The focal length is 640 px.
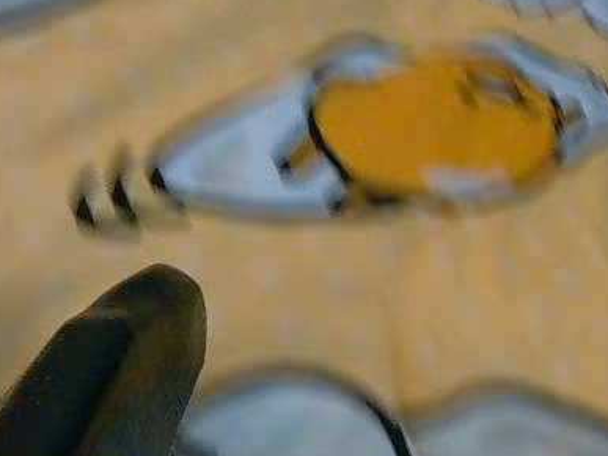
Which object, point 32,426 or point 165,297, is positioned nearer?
point 32,426

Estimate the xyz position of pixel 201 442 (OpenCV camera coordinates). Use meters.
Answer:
(-0.036, 0.077, 0.229)

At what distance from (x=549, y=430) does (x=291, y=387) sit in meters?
0.101

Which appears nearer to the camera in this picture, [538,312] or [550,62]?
[538,312]

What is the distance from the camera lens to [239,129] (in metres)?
0.285

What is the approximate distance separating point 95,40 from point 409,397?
226 millimetres

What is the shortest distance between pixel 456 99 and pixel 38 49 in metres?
0.206

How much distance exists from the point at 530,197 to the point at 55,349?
262 mm

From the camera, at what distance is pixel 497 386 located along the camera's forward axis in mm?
240

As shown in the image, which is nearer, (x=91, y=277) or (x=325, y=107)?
(x=91, y=277)

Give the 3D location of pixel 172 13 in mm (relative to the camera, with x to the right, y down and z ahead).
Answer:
(-69, -113, 344)

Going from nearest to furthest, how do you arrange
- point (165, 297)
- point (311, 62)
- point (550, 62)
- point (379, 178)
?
point (165, 297) → point (379, 178) → point (311, 62) → point (550, 62)

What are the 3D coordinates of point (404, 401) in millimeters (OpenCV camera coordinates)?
(38, 65, 236)

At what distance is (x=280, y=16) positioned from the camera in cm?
35.5

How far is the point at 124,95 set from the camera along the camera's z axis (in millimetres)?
293

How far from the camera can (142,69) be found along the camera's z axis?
12.06 inches

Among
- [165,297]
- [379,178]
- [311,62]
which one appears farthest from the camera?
[311,62]

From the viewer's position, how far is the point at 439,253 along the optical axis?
26.6cm

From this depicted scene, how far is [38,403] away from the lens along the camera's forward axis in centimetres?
6.6

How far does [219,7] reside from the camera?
35.4 cm

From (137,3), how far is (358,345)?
22.2cm

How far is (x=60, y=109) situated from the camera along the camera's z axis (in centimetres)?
28.4
